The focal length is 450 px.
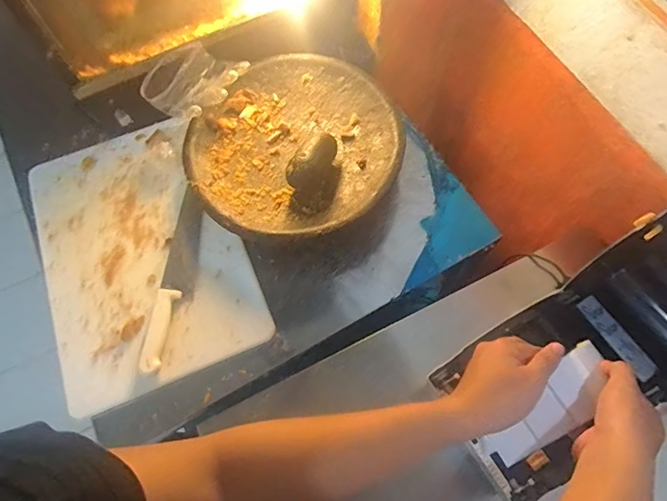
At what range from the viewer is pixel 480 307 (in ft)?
2.199

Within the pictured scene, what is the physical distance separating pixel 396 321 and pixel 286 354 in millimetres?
168

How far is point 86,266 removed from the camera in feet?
2.279

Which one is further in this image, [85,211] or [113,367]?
[85,211]

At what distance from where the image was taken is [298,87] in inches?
30.61

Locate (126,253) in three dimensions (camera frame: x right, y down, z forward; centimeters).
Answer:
(-32.4, 0.4, 70.8)

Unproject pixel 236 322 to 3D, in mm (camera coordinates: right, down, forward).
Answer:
(-142, 105, 658)

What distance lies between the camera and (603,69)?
0.571 m

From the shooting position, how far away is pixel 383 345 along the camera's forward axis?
65.8 cm

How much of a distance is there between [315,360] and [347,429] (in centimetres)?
23.8

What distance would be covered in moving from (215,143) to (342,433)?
1.642ft

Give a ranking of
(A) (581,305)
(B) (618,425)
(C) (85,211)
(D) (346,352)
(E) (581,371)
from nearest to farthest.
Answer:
(B) (618,425)
(E) (581,371)
(A) (581,305)
(D) (346,352)
(C) (85,211)

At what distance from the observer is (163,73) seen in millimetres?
700

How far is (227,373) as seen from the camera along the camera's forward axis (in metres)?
0.638

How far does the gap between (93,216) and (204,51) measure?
1.056 feet

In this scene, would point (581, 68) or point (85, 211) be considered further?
point (85, 211)

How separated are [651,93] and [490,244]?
279mm

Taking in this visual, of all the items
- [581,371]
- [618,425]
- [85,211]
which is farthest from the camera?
[85,211]

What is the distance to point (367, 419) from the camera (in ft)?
1.388

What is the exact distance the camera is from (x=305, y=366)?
64.9 cm

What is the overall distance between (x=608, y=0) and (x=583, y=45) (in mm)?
61

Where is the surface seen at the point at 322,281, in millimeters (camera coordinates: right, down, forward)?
(-17, 47, 693)

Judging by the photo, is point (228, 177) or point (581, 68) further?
point (228, 177)
